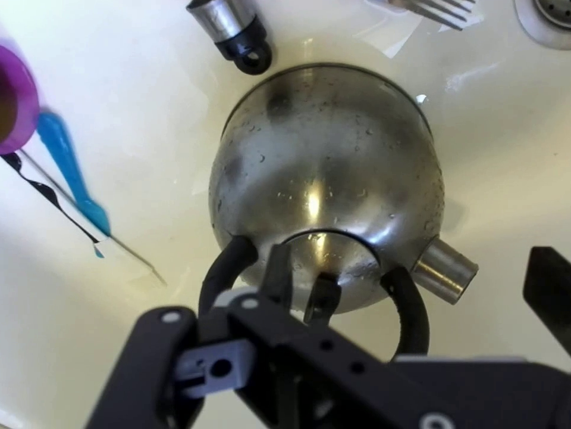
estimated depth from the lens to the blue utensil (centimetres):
41.5
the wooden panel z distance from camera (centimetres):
no wooden panel visible
